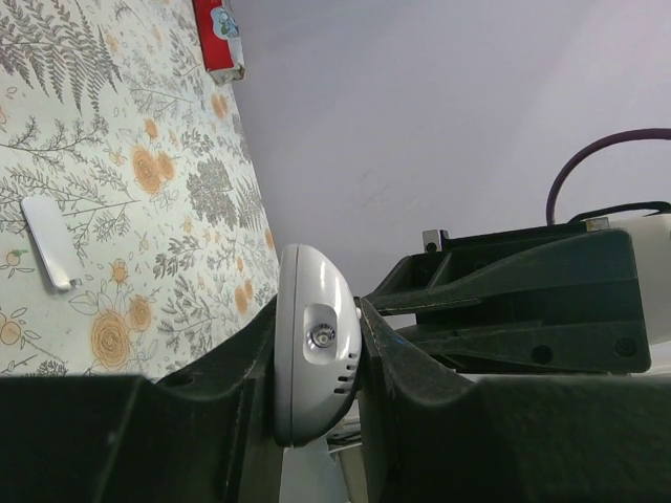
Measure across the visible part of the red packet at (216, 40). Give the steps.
True size ≈ 6.1 cm
Edges: (201, 43), (239, 36)
Size in pixels = √((239 − 201)² + (43 − 36)²) = 39 px
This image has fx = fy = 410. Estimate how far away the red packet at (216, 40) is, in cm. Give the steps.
Depth = focal length × true size / size in pixels = 410 × 6.1 / 39 = 64.1 cm
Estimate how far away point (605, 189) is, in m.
0.724
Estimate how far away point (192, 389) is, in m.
0.069
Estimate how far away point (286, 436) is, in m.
0.083
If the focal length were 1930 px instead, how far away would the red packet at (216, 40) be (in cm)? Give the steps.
Depth = focal length × true size / size in pixels = 1930 × 6.1 / 39 = 301.9 cm
